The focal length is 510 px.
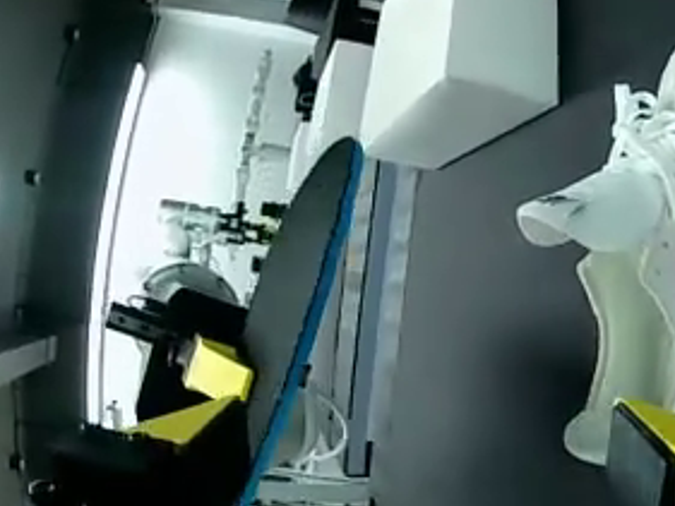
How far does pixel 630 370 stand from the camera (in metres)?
0.271

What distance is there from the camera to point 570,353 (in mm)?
439

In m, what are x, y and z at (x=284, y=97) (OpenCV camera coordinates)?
(-0.532, -1.463, 4.623)

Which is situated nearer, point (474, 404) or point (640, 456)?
point (640, 456)

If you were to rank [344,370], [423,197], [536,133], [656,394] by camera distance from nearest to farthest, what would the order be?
[656,394] → [536,133] → [423,197] → [344,370]

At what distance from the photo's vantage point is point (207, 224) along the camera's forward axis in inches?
68.34

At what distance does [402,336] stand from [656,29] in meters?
0.703

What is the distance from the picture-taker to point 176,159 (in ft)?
15.336

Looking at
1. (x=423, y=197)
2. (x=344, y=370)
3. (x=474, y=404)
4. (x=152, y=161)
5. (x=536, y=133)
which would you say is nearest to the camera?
(x=536, y=133)

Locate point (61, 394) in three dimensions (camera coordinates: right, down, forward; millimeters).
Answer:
(-2856, 1438, 4451)

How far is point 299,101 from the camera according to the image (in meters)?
4.316

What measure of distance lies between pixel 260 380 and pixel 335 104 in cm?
142.2

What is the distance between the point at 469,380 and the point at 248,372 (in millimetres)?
488

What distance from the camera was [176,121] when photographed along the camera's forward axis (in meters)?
4.671

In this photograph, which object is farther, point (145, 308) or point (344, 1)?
point (344, 1)

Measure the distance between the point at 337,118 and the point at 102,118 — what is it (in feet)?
12.650

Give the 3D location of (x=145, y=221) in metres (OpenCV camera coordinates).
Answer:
(-1.876, -0.276, 4.650)

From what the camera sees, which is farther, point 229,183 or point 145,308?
point 229,183

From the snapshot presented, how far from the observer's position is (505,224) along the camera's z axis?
59.9cm

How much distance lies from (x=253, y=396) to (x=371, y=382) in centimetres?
107.1

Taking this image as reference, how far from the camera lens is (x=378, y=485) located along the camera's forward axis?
0.987m

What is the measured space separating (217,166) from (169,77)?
1.068 metres

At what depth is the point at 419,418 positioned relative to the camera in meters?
0.808
